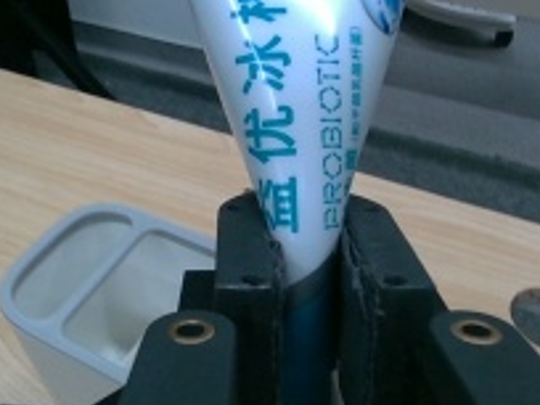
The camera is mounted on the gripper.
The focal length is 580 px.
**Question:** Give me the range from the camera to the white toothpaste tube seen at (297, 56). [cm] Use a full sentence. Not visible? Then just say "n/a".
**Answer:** Seen from the camera, the white toothpaste tube seen at (297, 56) lies at a depth of 7.8 centimetres.

